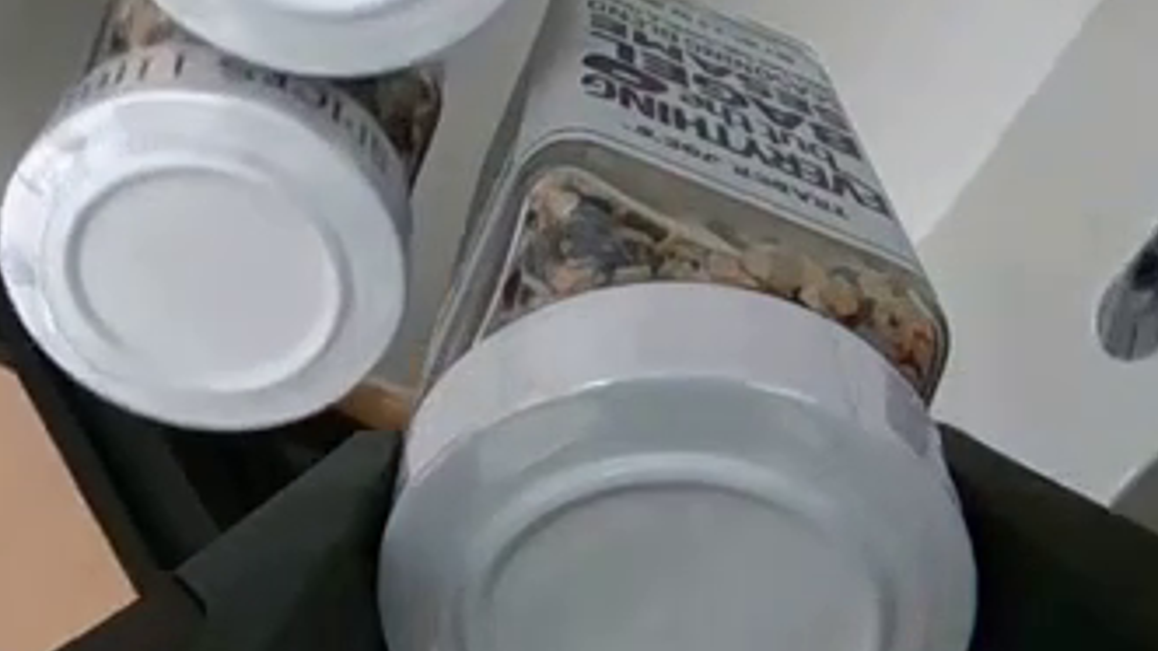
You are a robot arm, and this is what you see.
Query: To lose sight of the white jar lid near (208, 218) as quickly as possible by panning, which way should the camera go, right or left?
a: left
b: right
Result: b
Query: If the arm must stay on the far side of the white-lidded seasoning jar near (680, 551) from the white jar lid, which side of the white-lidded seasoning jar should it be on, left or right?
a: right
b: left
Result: a
